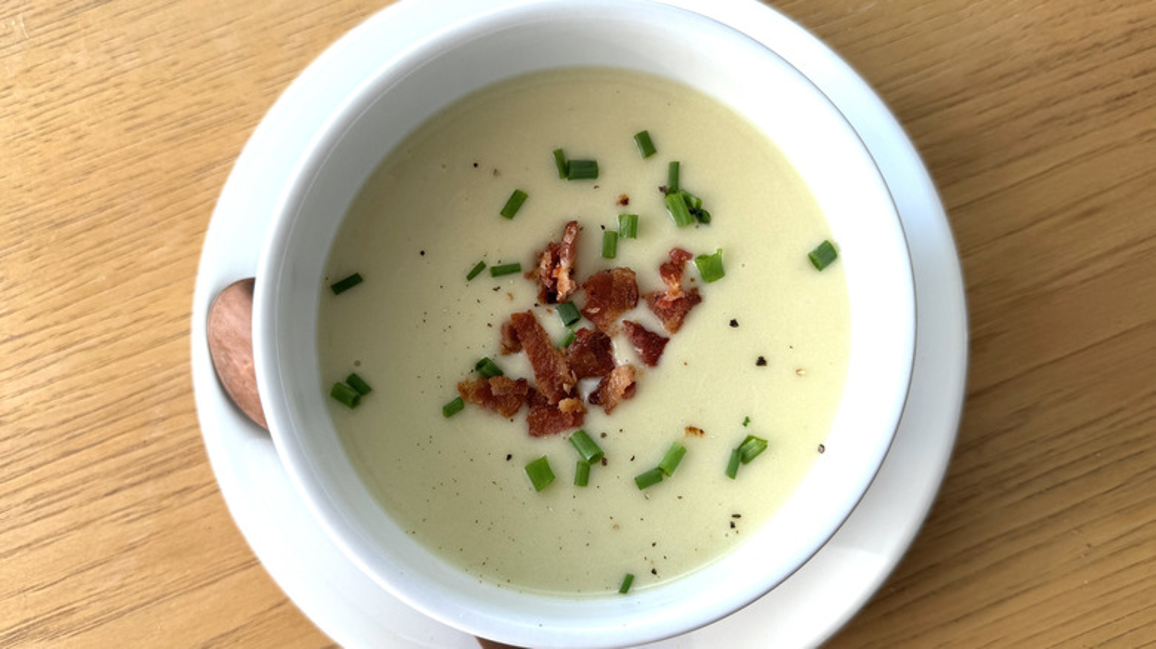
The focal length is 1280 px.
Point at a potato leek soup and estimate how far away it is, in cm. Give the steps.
Position in the image: (586, 331)
Edge pixels: (363, 477), (804, 184)
Span in the image = sqrt((804 - 363)**2 + (477 - 184)**2) = 529 px
Physical span ~ 11.5 cm
Depth = focal length * physical span / span in the image = 1280 * 11.5 / 529 = 27.8 cm
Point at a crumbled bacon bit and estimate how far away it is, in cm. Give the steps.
Position in the image: (543, 357)
Edge pixels: (519, 313), (565, 397)
Span in the image = sqrt((565 - 519)**2 + (397 - 313)**2) = 96 px
Physical span ~ 2.1 cm
Depth = focal length * physical span / span in the image = 1280 * 2.1 / 96 = 28.0 cm
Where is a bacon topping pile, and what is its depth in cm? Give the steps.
Position in the image: (586, 343)
Edge pixels: (494, 411), (683, 251)
Span in the image = sqrt((683 - 494)**2 + (411 - 251)**2) = 248 px
Physical span ~ 5.3 cm
Depth = focal length * physical span / span in the image = 1280 * 5.3 / 248 = 27.4 cm
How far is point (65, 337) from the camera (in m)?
0.311
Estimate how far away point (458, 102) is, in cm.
28.3
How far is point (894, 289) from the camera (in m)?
0.253
